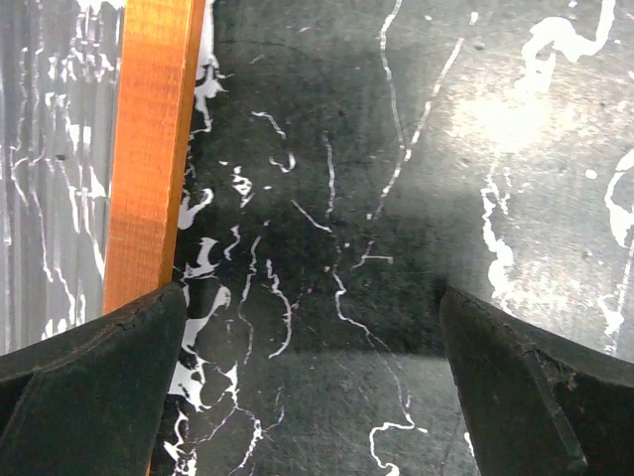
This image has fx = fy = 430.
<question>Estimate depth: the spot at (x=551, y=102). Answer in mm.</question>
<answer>Approximately 130 mm.</answer>
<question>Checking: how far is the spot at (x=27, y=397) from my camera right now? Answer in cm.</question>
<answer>Approximately 6.9 cm.</answer>
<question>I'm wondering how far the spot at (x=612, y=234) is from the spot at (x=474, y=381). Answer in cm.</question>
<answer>Approximately 6.9 cm.</answer>
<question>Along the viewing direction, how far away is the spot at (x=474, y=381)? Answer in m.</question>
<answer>Approximately 0.117 m.</answer>
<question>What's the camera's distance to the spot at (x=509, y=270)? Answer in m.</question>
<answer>Approximately 0.145 m.</answer>
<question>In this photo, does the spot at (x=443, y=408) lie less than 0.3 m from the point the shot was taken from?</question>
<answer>Yep.</answer>
